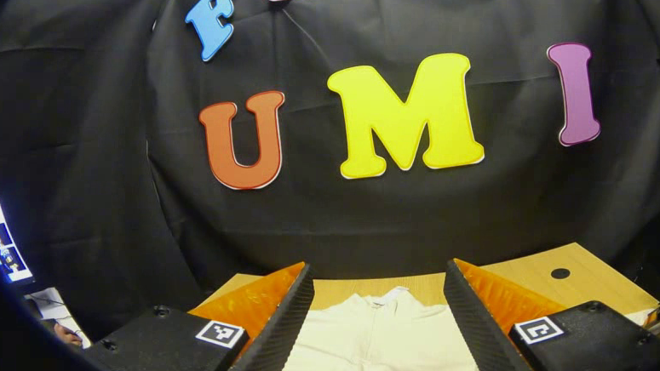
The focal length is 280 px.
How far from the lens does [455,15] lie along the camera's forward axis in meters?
0.471

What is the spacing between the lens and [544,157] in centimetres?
46.9

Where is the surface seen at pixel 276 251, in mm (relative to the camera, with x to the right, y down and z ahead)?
(-163, 222, 779)

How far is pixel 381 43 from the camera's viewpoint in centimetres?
53.9

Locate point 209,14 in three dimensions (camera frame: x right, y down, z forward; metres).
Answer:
(-0.445, -0.614, 0.678)

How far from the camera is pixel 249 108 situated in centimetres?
69.8

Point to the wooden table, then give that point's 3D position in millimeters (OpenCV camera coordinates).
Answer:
(588,279), at (570, 287, 380)

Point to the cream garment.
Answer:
(380, 364)

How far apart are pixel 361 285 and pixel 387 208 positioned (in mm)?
248

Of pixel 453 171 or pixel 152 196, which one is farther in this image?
pixel 152 196

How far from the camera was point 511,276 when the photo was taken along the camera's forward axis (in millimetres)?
534

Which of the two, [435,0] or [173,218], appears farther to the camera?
[173,218]

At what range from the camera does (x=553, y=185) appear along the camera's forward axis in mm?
485

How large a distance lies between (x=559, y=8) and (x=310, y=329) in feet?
3.416

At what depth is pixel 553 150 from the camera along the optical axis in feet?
1.499

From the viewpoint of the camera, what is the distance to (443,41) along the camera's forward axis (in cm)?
49.1

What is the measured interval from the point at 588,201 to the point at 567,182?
10.7 cm

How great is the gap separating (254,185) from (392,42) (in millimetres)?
549
